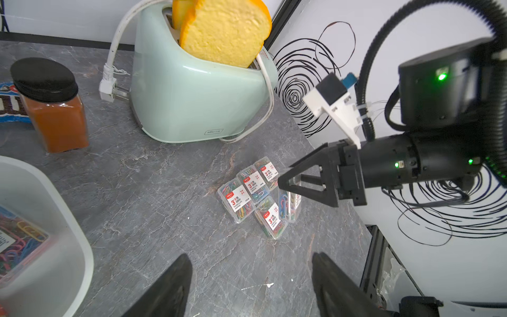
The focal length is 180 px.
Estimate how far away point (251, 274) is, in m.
0.31
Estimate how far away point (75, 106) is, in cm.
19.5
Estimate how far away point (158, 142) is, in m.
0.32
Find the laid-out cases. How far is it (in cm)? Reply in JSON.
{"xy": [248, 191], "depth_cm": 35.3}
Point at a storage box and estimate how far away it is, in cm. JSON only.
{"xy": [82, 246], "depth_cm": 16.3}
